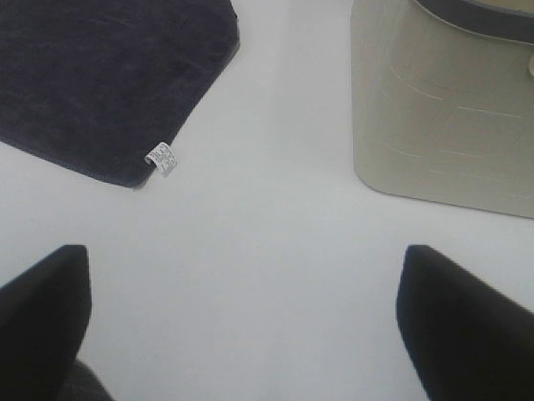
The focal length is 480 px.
my fingertips and the beige basket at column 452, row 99, less than 610 millimetres apart?
yep
